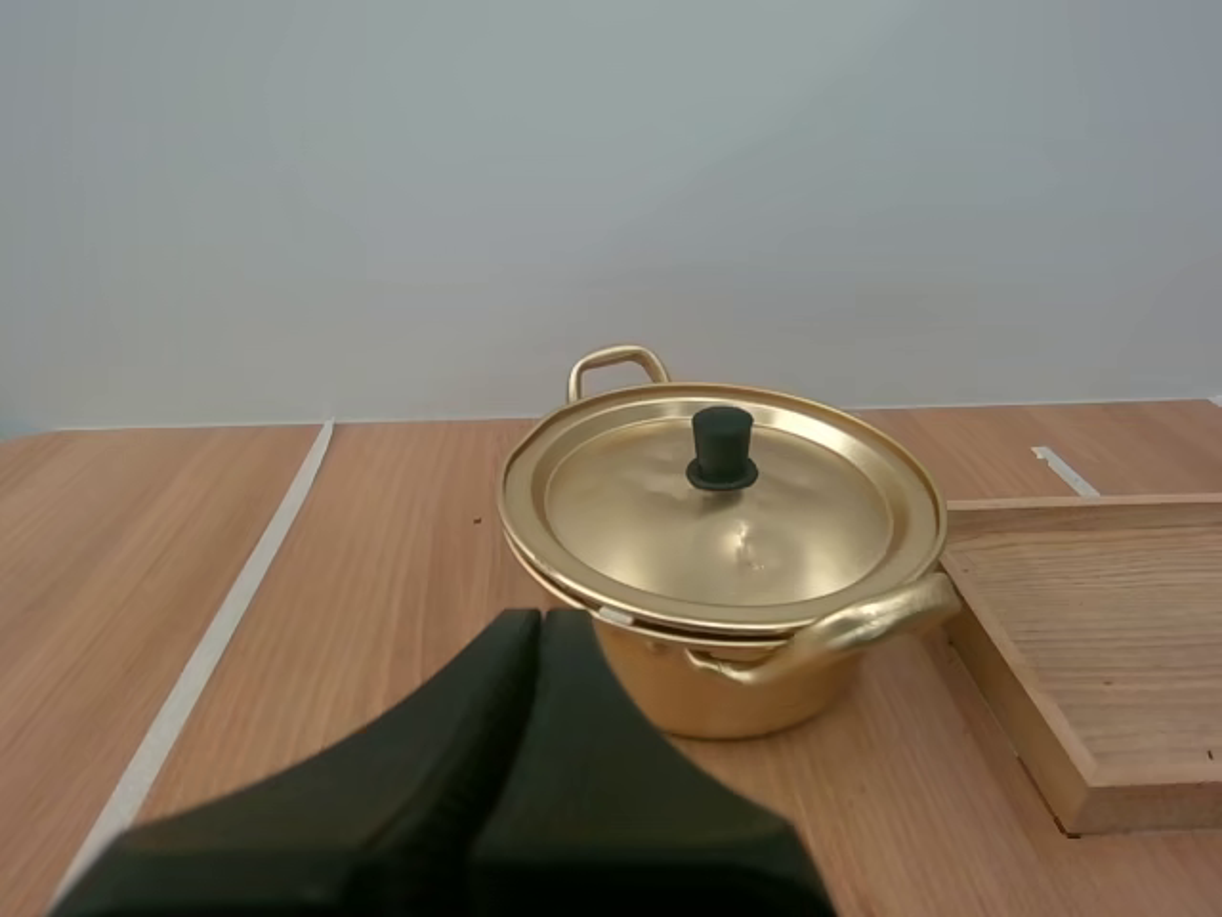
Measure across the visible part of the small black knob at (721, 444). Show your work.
Physical size ≈ 3.2 cm
Endpoints: (721, 405), (721, 491)
Apparent size = 491 - 405 = 86 px
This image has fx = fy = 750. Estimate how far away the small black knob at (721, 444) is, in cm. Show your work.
Depth = focal length · physical size / apparent size = 750 · 3.2 / 86 = 27.9 cm
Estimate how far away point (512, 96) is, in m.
0.394
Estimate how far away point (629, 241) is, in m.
0.439
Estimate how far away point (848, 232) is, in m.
0.444
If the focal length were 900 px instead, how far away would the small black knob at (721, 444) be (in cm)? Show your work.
Depth = focal length · physical size / apparent size = 900 · 3.2 / 86 = 33.5 cm
